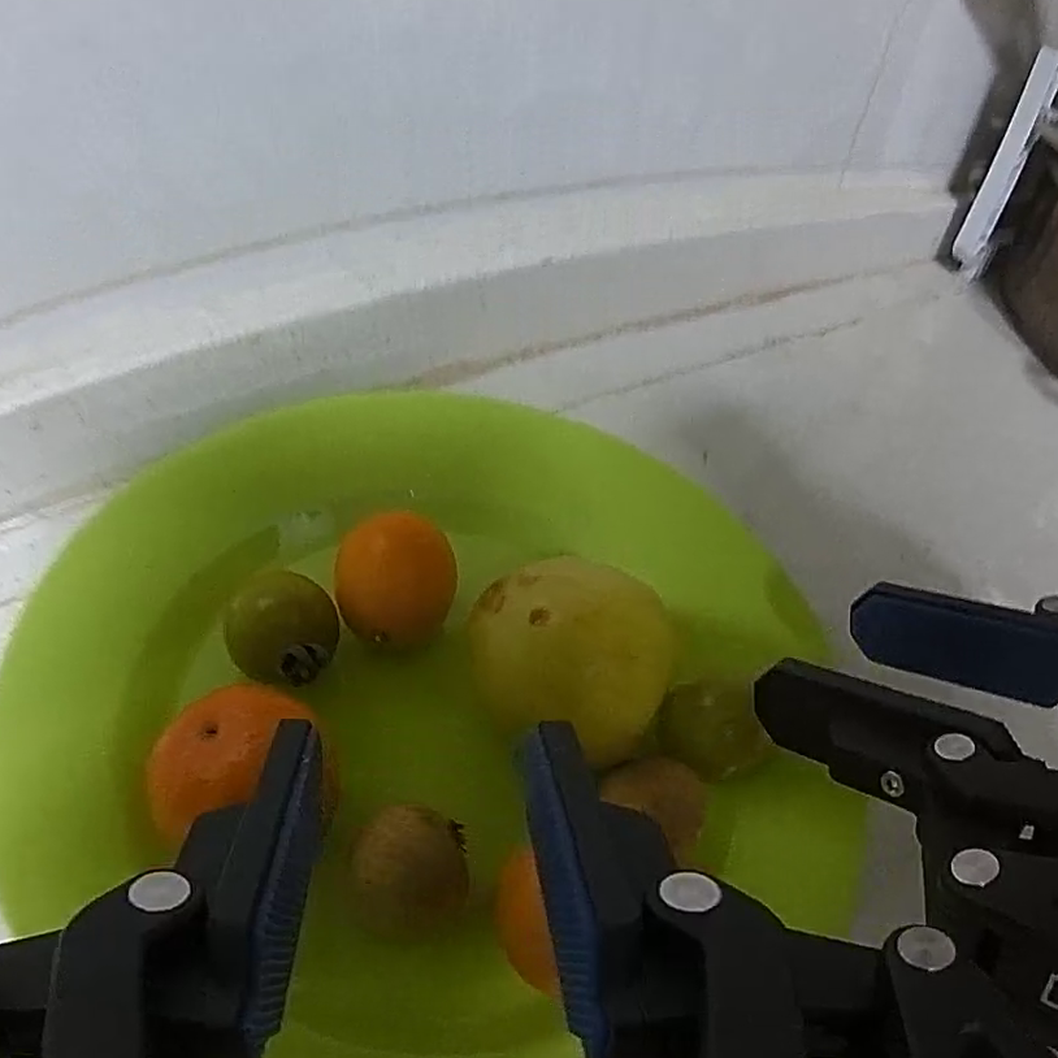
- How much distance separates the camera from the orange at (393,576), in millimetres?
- The depth is 196 millimetres.
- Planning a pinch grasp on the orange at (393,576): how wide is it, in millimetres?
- I'd put it at 31 millimetres.
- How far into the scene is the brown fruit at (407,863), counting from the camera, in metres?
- It's 0.152 metres away.
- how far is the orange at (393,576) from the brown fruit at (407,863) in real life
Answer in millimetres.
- I'd say 72 millimetres.
